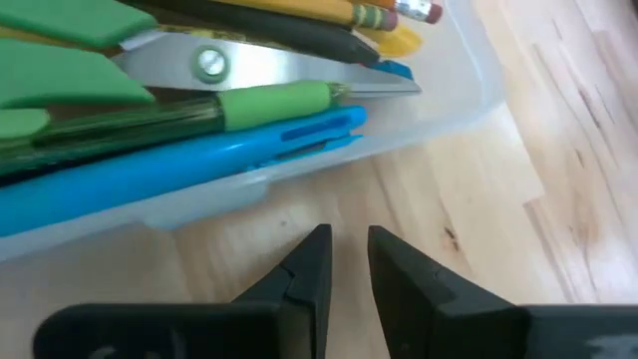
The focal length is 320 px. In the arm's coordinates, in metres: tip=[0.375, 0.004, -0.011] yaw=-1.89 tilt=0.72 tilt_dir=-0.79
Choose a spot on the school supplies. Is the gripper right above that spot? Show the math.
School supplies: pixel (199, 104)
Where the gripper would land: (339, 238)
Offset right in the image ≈ -0.051 m
Offset up in the image ≈ 0.026 m
Image right, in the arm's axes = (cos(yaw), sin(yaw)) = (cos(-1.89), sin(-1.89)) = (-0.314, -0.949)
Image up, in the arm's axes = (-sin(yaw), cos(yaw)) = (0.949, -0.314)
Move = offset right · image right + offset up · image up = -0.051 · (-0.314, -0.949) + 0.026 · (0.949, -0.314) = (0.041, 0.040) m
Target = tip + move = (0.375, 0.004) + (0.041, 0.040) = (0.416, 0.044) m
Length of the move = √(0.041² + 0.040²) = 0.057 m
Lined up (within 0.02 m)? 0.057 ≥ 0.02, so no
